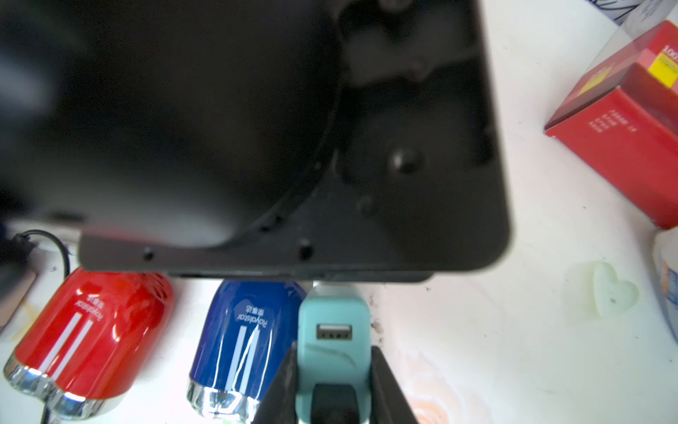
please estimate depth for the red shaver @ (84, 330)
Use millimeters. Return JSON.
Answer: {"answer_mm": 116}
please estimate depth for the teal USB charger @ (332, 352)
Use millimeters. Return JSON.
Answer: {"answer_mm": 81}
please estimate depth for the blue shaver @ (242, 349)
Use millimeters. Return JSON.
Answer: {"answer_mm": 118}
please estimate depth for pixel (577, 405)
Use millimeters. Return JSON.
Answer: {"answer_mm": 153}
please estimate depth for pixel (84, 389)
Use millimeters. Return JSON.
Answer: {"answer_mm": 115}
please estimate depth for pixel (434, 361)
Use millimeters. Return JSON.
Answer: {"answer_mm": 153}
